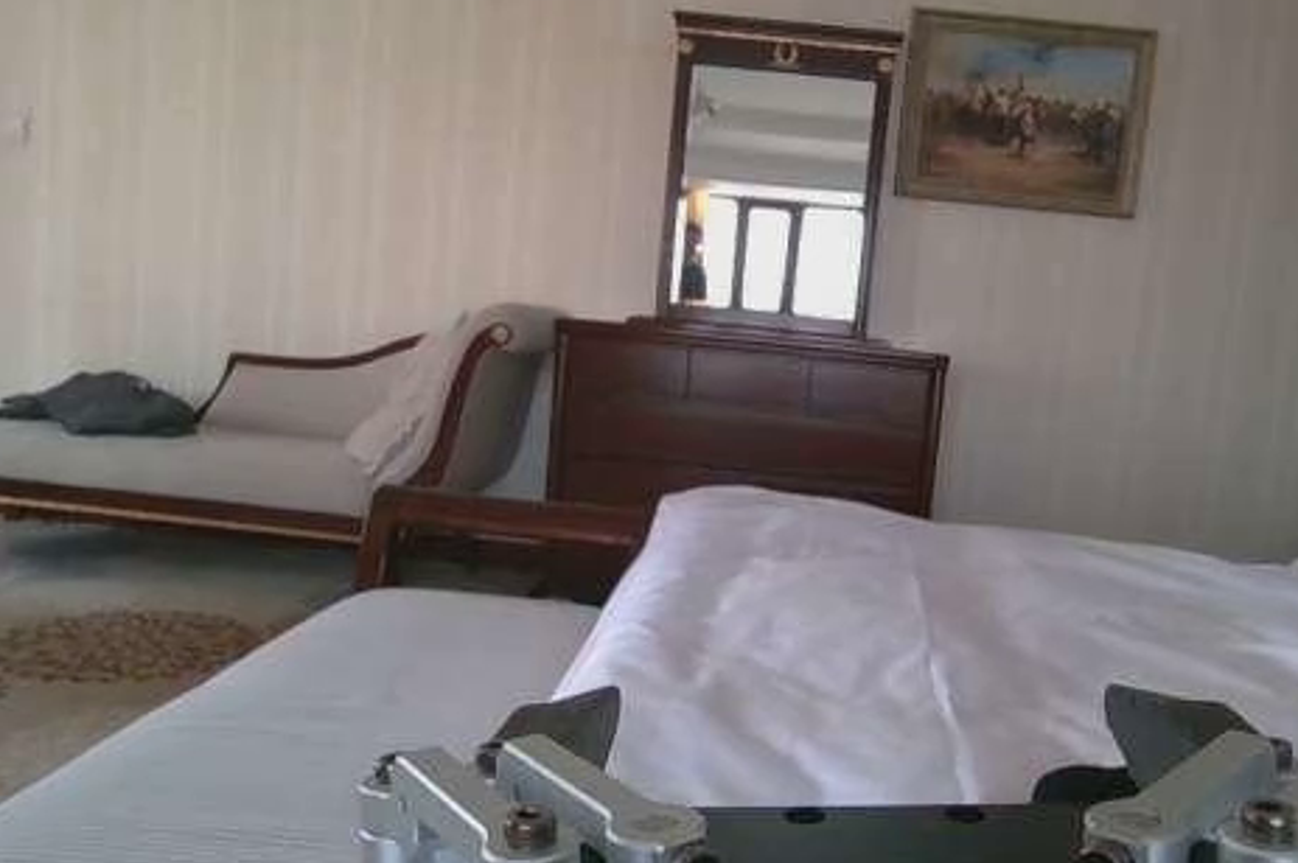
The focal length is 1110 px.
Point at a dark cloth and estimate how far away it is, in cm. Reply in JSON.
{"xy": [91, 402], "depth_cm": 327.4}
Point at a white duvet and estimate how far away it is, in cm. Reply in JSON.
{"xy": [808, 651], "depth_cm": 100.1}
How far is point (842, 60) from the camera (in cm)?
357.0
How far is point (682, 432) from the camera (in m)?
3.268
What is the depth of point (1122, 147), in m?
3.636
